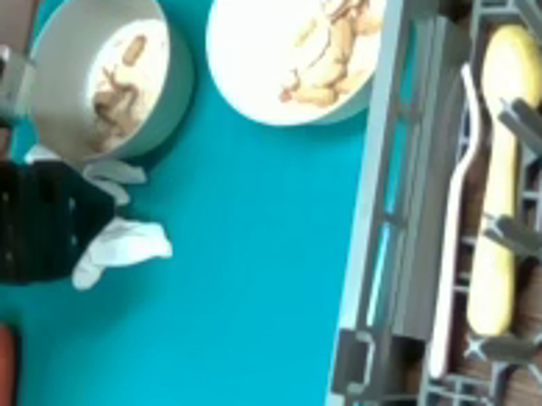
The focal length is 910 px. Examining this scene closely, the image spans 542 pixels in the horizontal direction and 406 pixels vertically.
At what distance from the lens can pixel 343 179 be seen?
1.735 feet

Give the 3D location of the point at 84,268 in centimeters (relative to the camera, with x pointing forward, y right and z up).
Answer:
(59.8, -12.4, -4.4)

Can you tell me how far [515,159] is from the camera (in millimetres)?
452

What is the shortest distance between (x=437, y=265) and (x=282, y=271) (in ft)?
0.370

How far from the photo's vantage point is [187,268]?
0.572m

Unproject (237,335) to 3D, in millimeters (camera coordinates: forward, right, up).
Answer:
(545, -20, -80)

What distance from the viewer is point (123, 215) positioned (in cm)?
60.5

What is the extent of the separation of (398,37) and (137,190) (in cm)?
24.7

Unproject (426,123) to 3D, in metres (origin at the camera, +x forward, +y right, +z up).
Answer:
(0.446, 0.076, 0.039)

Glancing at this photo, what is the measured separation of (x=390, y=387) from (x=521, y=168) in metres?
0.128

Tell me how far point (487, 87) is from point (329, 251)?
0.134 metres

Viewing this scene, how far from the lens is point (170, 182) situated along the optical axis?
1.939 feet

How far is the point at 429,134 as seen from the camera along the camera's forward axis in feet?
1.468

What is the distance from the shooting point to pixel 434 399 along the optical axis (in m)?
0.465

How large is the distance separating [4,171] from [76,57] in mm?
168

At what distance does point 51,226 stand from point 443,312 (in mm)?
218

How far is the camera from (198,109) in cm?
58.9

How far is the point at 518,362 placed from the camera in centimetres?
43.9
